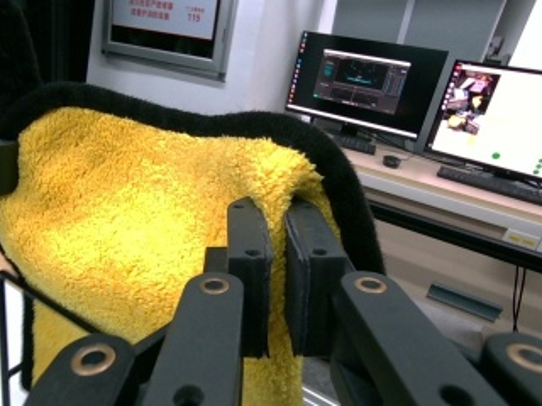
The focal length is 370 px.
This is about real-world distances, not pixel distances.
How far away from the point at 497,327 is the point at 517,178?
548 mm

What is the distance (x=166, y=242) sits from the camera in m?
0.140

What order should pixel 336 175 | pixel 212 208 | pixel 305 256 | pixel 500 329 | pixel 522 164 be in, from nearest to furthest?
pixel 305 256
pixel 336 175
pixel 212 208
pixel 500 329
pixel 522 164

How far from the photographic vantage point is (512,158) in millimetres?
1422

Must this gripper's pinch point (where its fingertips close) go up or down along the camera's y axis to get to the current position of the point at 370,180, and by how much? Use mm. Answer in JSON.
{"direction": "up", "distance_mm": 84}

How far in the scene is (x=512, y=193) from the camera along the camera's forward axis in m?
1.305

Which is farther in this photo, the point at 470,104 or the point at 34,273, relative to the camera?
the point at 470,104

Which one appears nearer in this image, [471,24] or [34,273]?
[34,273]

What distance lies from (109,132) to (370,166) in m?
1.243

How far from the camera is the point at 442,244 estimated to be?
1284 millimetres

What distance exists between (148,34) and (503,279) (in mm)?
1580

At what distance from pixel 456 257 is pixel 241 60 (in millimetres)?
1025

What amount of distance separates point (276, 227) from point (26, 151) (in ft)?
0.367

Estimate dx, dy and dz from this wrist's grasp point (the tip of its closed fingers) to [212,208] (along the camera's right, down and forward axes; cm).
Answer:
(-2.0, -0.4, 2.5)

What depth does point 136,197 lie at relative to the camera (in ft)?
0.477

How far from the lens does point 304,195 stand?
0.108 m

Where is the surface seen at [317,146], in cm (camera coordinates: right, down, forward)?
(1.3, -1.6, 10.3)

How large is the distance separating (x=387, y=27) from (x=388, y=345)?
1961 mm

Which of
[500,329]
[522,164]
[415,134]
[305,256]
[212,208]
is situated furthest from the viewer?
[415,134]

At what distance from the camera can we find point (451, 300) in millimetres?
1320

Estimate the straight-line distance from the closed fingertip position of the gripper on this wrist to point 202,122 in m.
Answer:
0.051

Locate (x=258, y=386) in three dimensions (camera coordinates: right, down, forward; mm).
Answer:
(-3, 46, 92)

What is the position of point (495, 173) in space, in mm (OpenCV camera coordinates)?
(842, -112, 1466)

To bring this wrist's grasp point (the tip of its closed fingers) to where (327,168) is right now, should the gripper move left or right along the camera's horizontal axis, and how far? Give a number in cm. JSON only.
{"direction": "right", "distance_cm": 1.8}

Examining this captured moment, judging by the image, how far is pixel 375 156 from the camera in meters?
1.493

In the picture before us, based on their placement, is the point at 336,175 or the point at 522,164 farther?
the point at 522,164

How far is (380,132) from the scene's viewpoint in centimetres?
166.0
